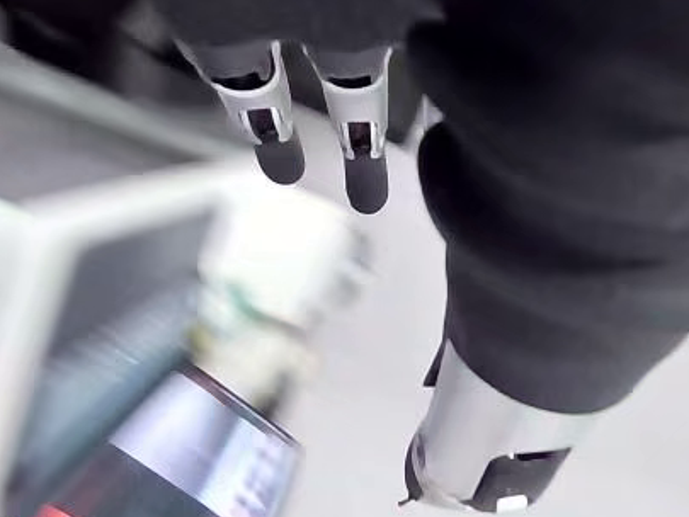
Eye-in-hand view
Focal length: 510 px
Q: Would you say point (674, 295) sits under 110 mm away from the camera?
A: yes
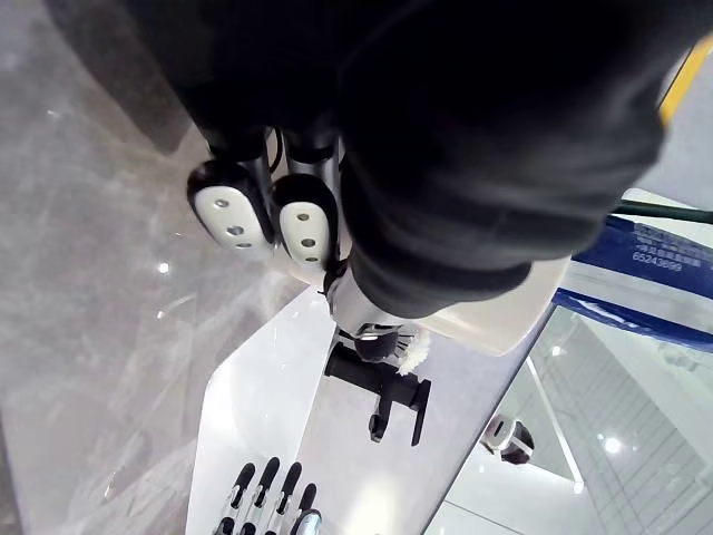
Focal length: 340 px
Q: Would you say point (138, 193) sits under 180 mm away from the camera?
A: yes
